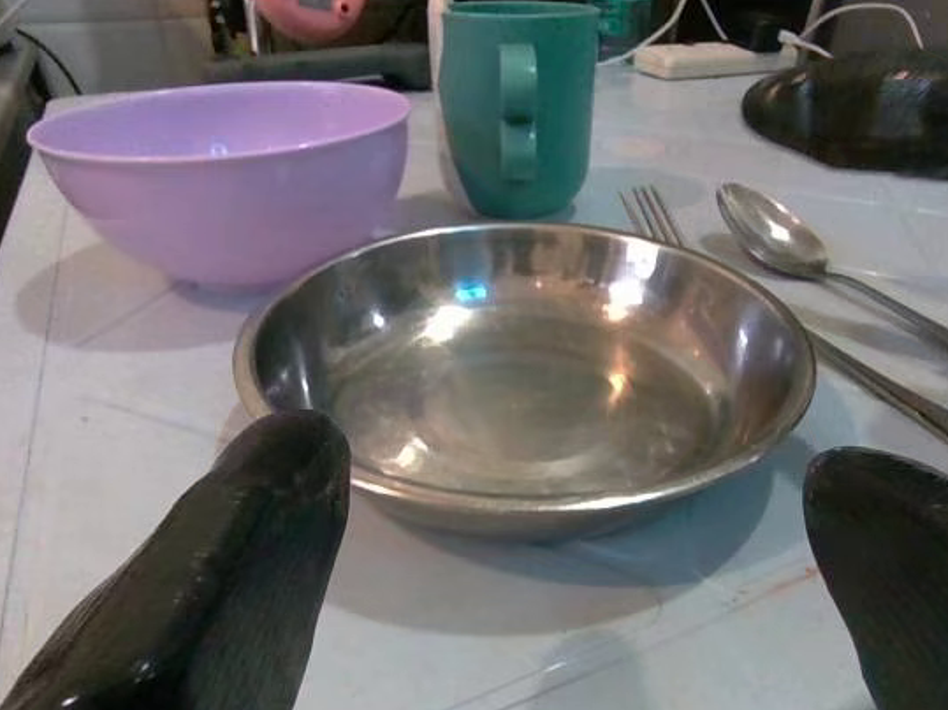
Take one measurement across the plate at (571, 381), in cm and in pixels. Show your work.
Physical size: about 14.7 cm
Opposite edges: (234, 381), (815, 381)
Size in the image = 815 - 234 = 581 px
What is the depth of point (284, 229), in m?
0.250
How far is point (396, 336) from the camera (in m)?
0.241
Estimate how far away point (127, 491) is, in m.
0.191
